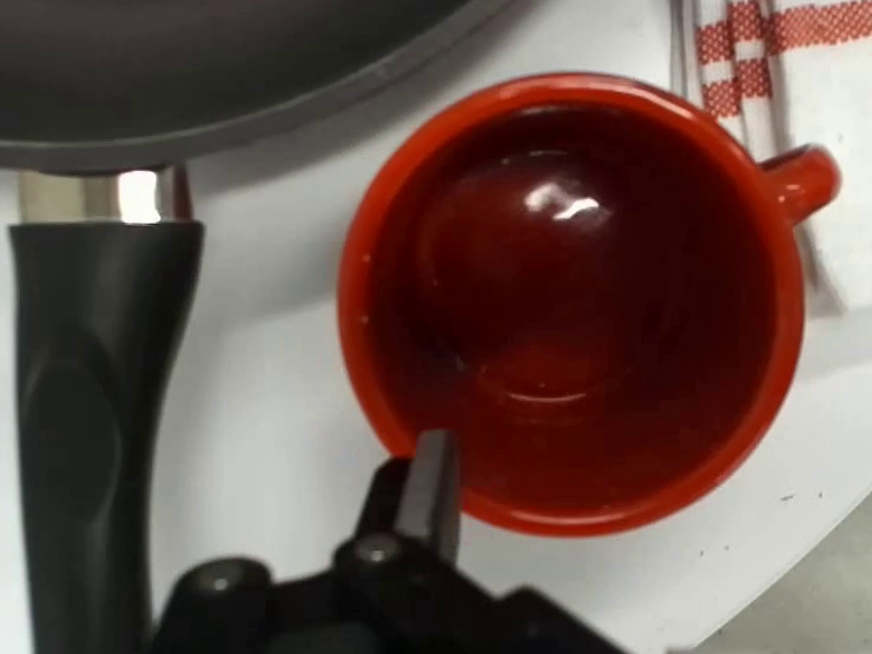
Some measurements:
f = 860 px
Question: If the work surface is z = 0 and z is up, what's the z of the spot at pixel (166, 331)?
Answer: Relative to the work surface, the height of the spot at pixel (166, 331) is 49 millimetres.

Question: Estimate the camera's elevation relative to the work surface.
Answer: The lens's height over the work surface is 244 millimetres.

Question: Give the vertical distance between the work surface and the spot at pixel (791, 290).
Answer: Measured up from the work surface, the spot at pixel (791, 290) is at 77 millimetres.

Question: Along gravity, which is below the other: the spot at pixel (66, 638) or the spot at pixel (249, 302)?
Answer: The one that's lower is the spot at pixel (249, 302).

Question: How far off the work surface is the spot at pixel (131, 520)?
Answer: Measured up from the work surface, the spot at pixel (131, 520) is at 60 millimetres.

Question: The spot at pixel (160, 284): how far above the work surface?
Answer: Relative to the work surface, the height of the spot at pixel (160, 284) is 49 millimetres.

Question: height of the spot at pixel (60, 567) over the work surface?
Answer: Relative to the work surface, the height of the spot at pixel (60, 567) is 64 millimetres.

